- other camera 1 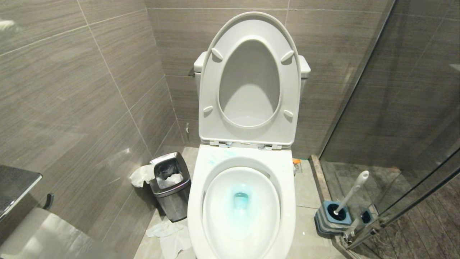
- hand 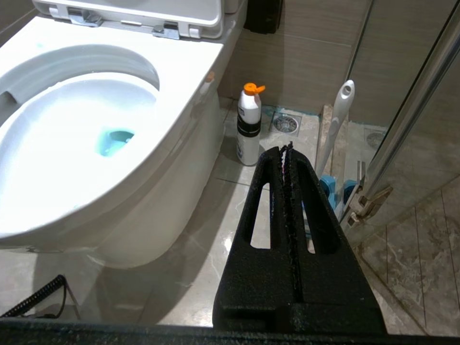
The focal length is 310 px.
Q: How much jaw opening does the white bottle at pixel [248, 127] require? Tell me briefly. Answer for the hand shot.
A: Somewhere near 2.5 inches.
